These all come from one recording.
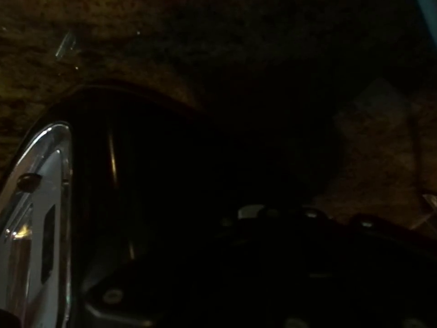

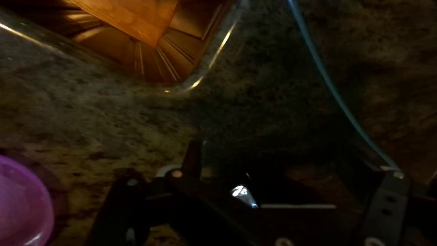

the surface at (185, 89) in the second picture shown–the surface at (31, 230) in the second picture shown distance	28cm
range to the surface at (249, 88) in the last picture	38cm
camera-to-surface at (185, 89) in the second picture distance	35cm
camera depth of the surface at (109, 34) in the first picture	21cm
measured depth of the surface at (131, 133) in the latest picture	35cm
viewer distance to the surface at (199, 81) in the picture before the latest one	25cm
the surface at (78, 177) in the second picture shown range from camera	35cm
